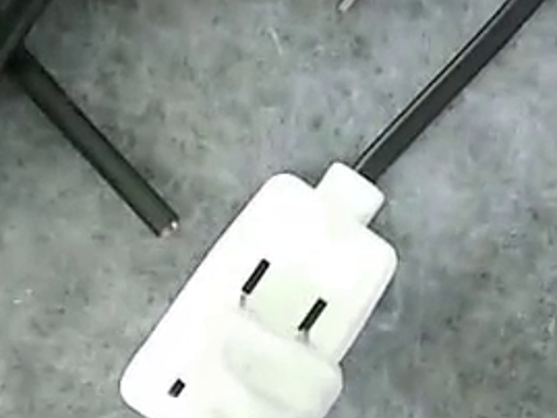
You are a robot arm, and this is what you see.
quick q: the white two-slot socket seen at <299, 263> under 8.9 cm from the cam? Answer yes or no.
Answer:
no
What distance separates the white plug seen at <278, 377> from the camera (cm)? Reply in plain English.
Answer:
From the viewpoint of this photo, the white plug seen at <278, 377> is 15.8 cm away.
the depth at the surface at <141, 334> (cm)? Reply in plain English.
Answer:
From the viewpoint of this photo, the surface at <141, 334> is 17.8 cm away.
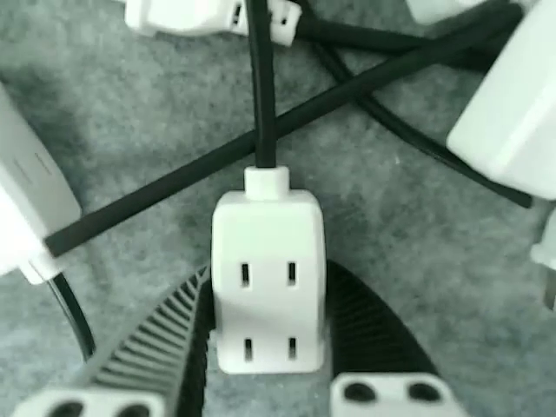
quick q: the surface at <433, 208> under 9 cm from the cam? Answer yes or no.
Answer:
no
What distance separates the white outlet socket seen at <268, 261> from the camera (cm)? Reply in plain English.
Answer:
From the viewpoint of this photo, the white outlet socket seen at <268, 261> is 9.7 cm away.
the depth at the surface at <130, 394> (cm)? Reply in plain English.
Answer:
From the viewpoint of this photo, the surface at <130, 394> is 7.2 cm away.
